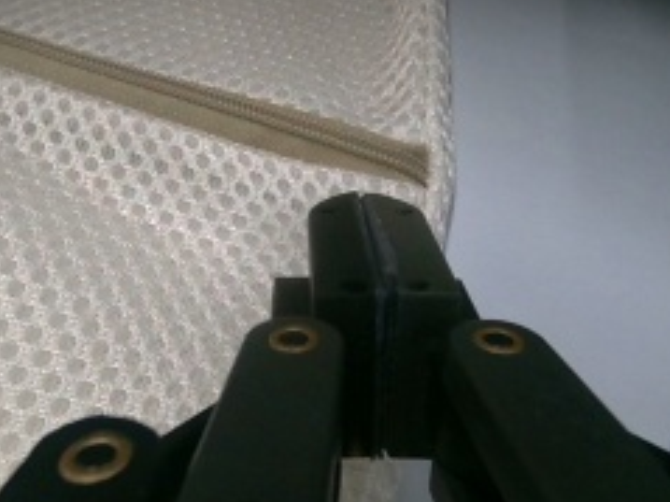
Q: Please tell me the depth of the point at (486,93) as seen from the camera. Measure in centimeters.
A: Approx. 14.0 centimeters.
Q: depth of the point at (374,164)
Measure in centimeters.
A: Approx. 11.6 centimeters.
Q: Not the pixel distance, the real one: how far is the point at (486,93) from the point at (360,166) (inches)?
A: Approx. 1.7 inches.
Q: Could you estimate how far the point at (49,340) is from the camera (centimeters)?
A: Approx. 8.9 centimeters.
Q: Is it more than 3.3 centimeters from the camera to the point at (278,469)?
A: Yes.
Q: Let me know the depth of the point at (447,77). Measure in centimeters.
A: Approx. 13.4 centimeters.
